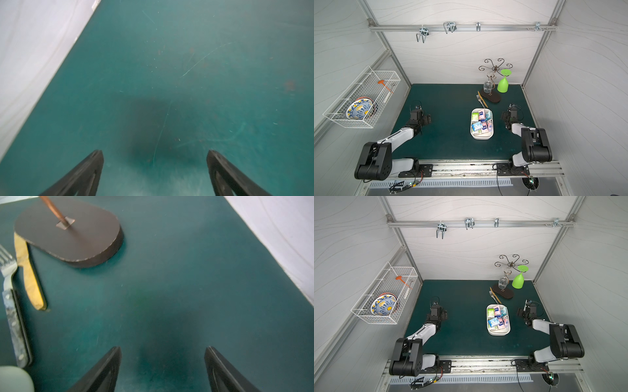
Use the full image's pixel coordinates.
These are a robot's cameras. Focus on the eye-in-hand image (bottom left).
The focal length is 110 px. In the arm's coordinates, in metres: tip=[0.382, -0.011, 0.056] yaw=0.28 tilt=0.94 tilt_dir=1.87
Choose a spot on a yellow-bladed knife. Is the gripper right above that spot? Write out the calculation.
Yellow-bladed knife: pixel (29, 277)
Where the gripper would land: (164, 354)
Gap right in the image ≈ -0.222 m
Gap up in the image ≈ 0.104 m
Image right, in the arm's axes = (cos(yaw), sin(yaw)) = (cos(0.28), sin(0.28)) = (0.961, 0.276)
Image up, in the arm's axes = (-sin(yaw), cos(yaw)) = (-0.276, 0.961)
Move = gap right × image right + gap up × image up = -0.222 × (0.961, 0.276) + 0.104 × (-0.276, 0.961) = (-0.242, 0.039) m
Goal = tip + move = (0.382, -0.011) + (-0.242, 0.039) = (0.140, 0.028) m
Length of the move = √((-0.242)² + 0.039²) = 0.245 m
Lined up (within 0.02 m)? 0.245 ≥ 0.02, so no
